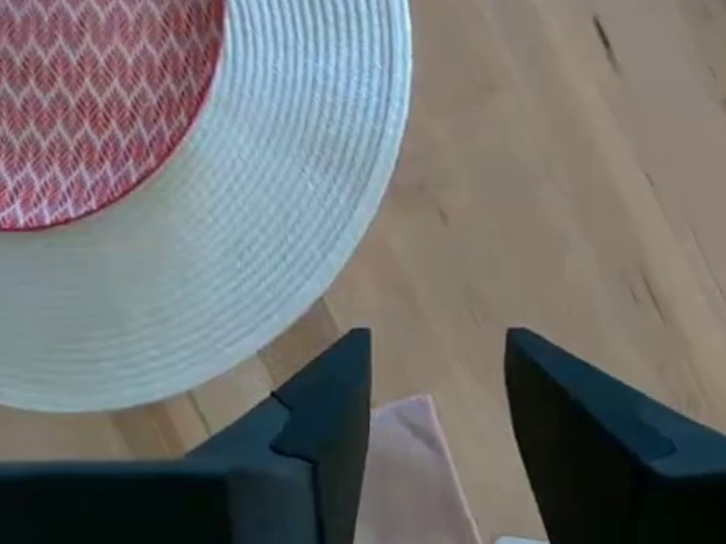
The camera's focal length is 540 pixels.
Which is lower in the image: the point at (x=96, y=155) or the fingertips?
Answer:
The fingertips.
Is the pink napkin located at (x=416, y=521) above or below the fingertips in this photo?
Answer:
Below.
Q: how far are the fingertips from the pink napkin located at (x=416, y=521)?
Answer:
199 mm.
